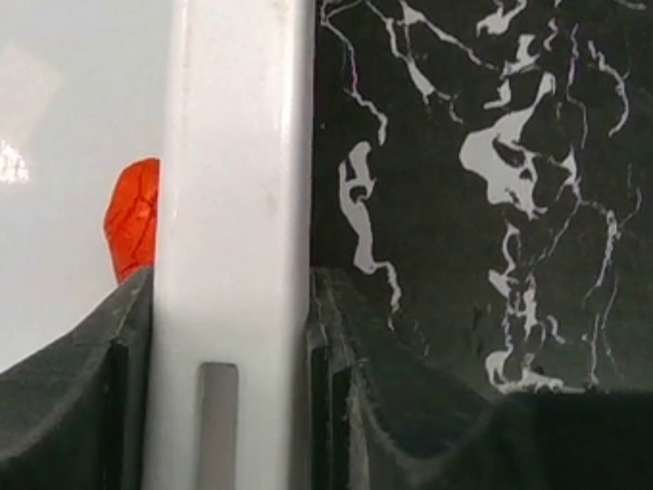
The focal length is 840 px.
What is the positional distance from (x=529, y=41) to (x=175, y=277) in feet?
0.762

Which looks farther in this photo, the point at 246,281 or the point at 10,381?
the point at 246,281

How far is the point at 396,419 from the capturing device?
79 millimetres

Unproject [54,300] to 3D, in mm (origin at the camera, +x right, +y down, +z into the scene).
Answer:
(-91, 18, 274)

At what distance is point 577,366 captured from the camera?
272 millimetres

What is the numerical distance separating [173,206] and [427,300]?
17.3 centimetres

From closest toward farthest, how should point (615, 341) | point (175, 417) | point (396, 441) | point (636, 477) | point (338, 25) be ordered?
1. point (636, 477)
2. point (396, 441)
3. point (175, 417)
4. point (615, 341)
5. point (338, 25)

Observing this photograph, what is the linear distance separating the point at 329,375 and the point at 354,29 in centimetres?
25.5

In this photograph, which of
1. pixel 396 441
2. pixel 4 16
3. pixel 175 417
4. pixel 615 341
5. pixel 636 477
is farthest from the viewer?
pixel 4 16

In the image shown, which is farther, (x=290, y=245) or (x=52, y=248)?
(x=52, y=248)

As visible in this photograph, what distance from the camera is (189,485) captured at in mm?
120

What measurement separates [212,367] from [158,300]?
13 millimetres

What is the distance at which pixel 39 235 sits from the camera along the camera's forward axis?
28.0 cm

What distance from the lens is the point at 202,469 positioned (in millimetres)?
121

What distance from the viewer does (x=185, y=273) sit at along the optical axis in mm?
125

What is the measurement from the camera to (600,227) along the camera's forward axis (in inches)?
11.29

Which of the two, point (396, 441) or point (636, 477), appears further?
point (396, 441)

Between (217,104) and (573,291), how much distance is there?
18.3cm

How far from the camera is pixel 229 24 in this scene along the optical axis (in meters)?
0.133

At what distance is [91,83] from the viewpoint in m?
0.291

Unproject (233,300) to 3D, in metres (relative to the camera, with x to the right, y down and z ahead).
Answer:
(-0.014, 0.008, 0.124)

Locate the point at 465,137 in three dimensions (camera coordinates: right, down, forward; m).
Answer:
(0.050, -0.040, 0.307)
